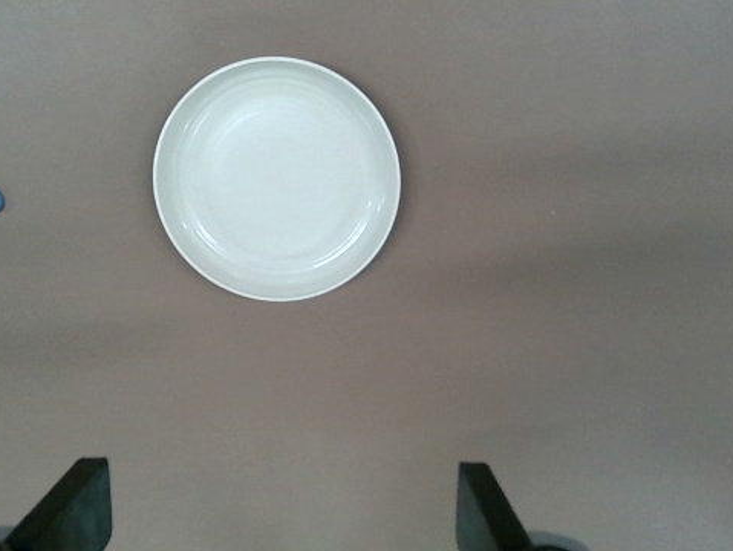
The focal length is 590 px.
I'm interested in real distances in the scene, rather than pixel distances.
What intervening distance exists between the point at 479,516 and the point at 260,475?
0.51 m

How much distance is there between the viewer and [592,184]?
1.667ft

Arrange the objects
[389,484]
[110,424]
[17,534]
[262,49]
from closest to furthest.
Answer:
[17,534], [262,49], [110,424], [389,484]

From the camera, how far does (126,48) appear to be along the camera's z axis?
449mm

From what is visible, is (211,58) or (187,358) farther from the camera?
(187,358)

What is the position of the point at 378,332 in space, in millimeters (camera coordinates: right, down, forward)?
(10, 52, 546)

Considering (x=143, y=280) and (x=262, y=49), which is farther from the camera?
(x=143, y=280)

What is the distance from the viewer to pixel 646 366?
57.2 centimetres

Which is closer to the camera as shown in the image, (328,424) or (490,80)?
(490,80)

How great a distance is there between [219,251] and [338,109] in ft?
0.51

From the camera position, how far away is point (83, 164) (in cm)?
47.8

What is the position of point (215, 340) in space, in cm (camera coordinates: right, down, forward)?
(-14.0, 6.0, 54.1)

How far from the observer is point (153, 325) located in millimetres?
532

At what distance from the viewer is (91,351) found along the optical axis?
1.765ft

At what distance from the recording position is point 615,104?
0.49 m

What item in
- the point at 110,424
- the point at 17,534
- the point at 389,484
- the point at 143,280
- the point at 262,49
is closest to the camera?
the point at 17,534

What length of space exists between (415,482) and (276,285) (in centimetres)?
25.8

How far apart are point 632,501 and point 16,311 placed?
2.080 ft

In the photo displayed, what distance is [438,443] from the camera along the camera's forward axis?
0.59 m

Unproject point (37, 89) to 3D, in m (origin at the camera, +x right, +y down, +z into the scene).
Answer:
(-0.266, -0.150, 0.455)

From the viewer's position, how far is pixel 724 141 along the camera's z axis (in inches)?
19.75

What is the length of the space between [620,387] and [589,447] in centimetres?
7.0

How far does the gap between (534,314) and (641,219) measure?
0.399 feet
